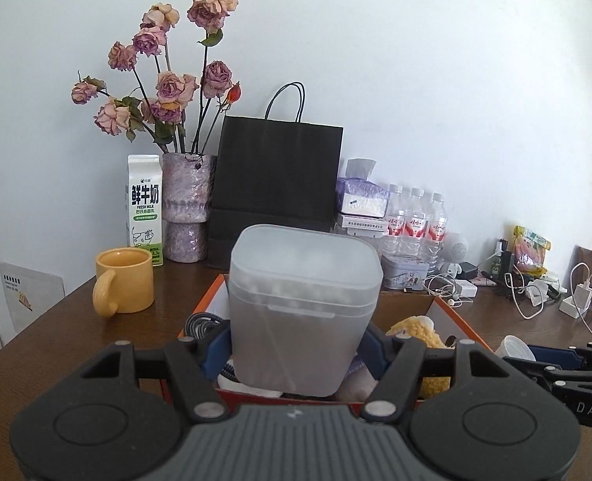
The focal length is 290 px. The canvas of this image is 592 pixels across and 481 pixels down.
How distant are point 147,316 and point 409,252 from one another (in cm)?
59.4

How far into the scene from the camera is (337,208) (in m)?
0.602

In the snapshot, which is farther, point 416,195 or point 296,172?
point 416,195

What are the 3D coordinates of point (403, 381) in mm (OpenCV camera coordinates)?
(29, 38, 69)

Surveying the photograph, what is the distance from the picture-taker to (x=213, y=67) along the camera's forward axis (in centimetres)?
45.9

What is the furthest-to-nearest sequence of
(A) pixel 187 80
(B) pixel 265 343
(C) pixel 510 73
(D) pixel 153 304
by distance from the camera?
1. (C) pixel 510 73
2. (A) pixel 187 80
3. (D) pixel 153 304
4. (B) pixel 265 343

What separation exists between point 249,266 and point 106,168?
77.5 cm

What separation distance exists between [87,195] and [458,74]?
3.629 feet

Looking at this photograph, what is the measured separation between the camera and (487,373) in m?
0.073

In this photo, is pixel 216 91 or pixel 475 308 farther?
pixel 475 308

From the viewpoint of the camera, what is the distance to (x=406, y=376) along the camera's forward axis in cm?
7.2

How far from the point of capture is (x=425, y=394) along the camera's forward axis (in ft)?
0.688

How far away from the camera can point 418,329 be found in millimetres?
253

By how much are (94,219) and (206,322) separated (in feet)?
2.172

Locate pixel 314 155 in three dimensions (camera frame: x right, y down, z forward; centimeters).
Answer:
(3.8, -17.2, 57.7)

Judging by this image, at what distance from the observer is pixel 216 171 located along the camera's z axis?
0.583 metres

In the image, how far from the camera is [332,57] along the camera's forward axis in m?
0.624

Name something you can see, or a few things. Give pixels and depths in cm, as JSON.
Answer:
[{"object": "red cardboard box", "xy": [459, 324], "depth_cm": 33.1}, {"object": "yellow mug", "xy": [124, 279], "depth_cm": 36.4}]
